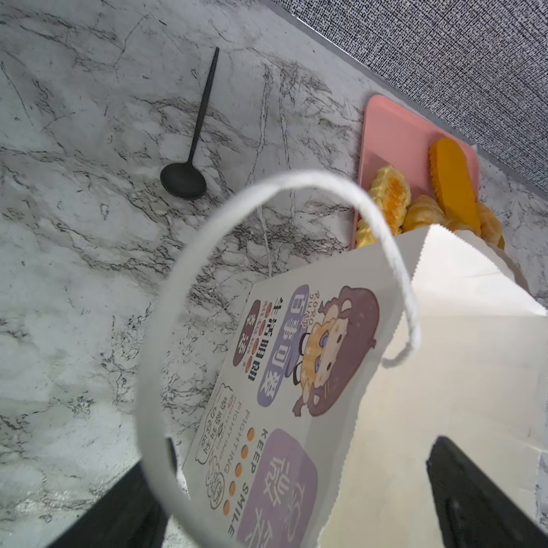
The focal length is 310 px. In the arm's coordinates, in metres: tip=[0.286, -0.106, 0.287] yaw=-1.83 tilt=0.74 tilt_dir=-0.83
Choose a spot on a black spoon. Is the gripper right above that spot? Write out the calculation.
Black spoon: pixel (183, 181)
Spot straight below the gripper: (185, 362)
Gap right in the image ~ -0.013 m
Gap up in the image ~ 0.189 m
Image right, in the arm's axes = (cos(yaw), sin(yaw)) = (cos(-1.83), sin(-1.83)) = (-0.256, -0.967)
Image up, in the arm's axes = (-sin(yaw), cos(yaw)) = (0.967, -0.256)
Move = gap right * image right + gap up * image up = -0.013 * (-0.256, -0.967) + 0.189 * (0.967, -0.256) = (0.186, -0.036) m
Target = tip + move = (0.286, -0.106) + (0.186, -0.036) = (0.472, -0.142) m
Length of the move = sqrt(0.186**2 + (-0.036)**2) = 0.189 m
Lined up (within 0.02 m)? 0.189 >= 0.02, so no
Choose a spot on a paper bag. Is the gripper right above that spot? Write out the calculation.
Paper bag: pixel (305, 408)
Spot straight below the gripper: (185, 362)
Gap right in the image ~ 0.037 m
Gap up in the image ~ -0.005 m
Image right, in the arm's axes = (cos(yaw), sin(yaw)) = (cos(-1.83), sin(-1.83)) = (-0.256, -0.967)
Image up, in the arm's axes = (-sin(yaw), cos(yaw)) = (0.967, -0.256)
Move = gap right * image right + gap up * image up = 0.037 * (-0.256, -0.967) + (-0.005) * (0.967, -0.256) = (-0.014, -0.034) m
Target = tip + move = (0.286, -0.106) + (-0.014, -0.034) = (0.272, -0.140) m
Length of the move = sqrt((-0.014)**2 + (-0.034)**2) = 0.037 m
Lined up (within 0.02 m)? 0.037 >= 0.02, so no
